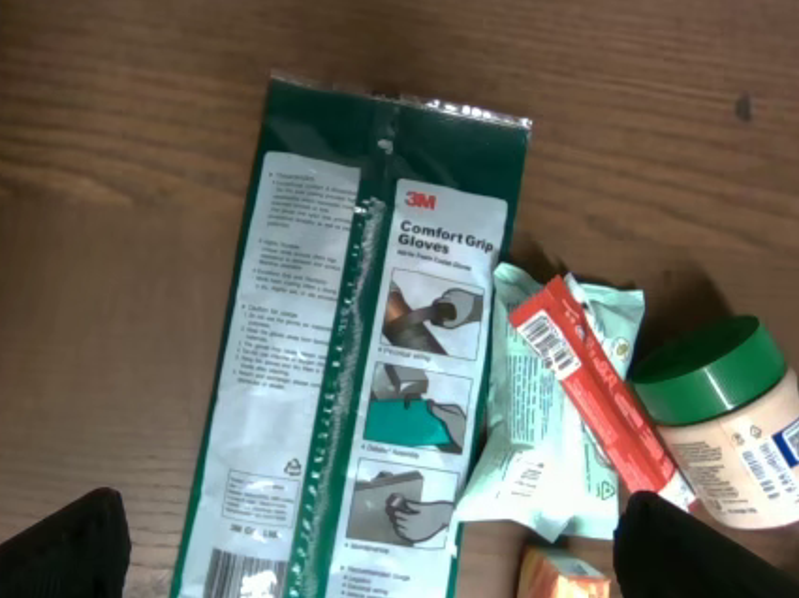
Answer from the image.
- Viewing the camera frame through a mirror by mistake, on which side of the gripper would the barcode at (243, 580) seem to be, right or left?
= right
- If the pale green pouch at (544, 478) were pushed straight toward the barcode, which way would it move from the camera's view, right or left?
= left
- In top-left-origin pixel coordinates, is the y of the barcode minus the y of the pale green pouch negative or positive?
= positive
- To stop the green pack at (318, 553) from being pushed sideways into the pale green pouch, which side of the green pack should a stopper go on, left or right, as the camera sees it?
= right
